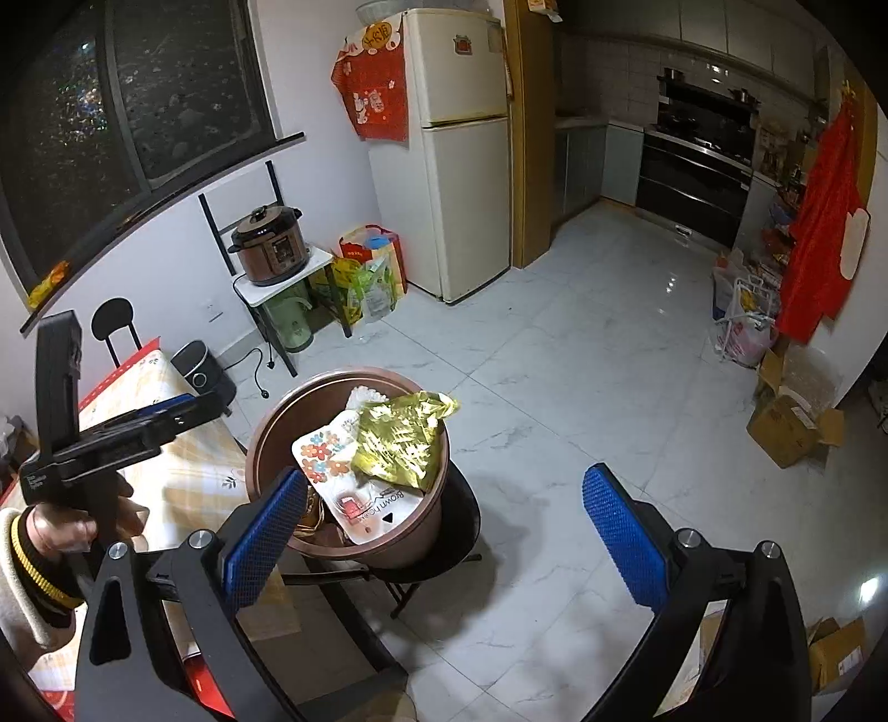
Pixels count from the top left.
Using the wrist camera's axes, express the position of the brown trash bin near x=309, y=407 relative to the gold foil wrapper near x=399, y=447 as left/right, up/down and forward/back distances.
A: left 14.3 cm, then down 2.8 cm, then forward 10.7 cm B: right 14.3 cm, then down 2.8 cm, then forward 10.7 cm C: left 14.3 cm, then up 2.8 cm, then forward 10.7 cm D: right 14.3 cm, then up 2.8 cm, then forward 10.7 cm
C: left 14.3 cm, then up 2.8 cm, then forward 10.7 cm
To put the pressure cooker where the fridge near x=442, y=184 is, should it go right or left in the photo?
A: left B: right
B: right
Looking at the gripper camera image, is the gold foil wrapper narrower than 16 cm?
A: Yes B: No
A: Yes
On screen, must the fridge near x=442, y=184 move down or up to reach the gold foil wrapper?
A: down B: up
A: down
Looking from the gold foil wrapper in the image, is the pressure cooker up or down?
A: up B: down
A: up
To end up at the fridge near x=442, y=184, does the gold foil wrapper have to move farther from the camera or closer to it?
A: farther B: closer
A: farther
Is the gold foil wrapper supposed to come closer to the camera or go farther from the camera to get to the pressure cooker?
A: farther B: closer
A: farther
